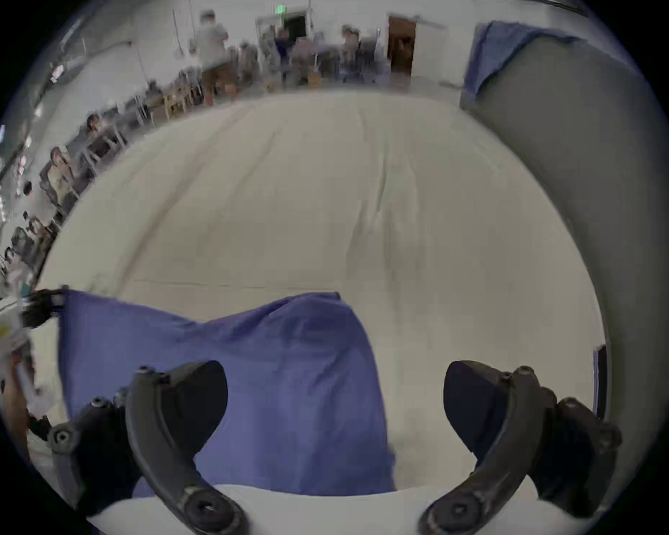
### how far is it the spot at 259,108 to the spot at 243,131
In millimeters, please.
249 mm

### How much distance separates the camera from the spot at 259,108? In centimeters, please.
57.9 cm

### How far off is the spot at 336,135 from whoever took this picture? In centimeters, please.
39.7 cm

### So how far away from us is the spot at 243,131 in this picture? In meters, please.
0.451 m

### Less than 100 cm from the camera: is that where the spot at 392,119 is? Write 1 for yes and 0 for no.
1

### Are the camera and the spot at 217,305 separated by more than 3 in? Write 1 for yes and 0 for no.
1

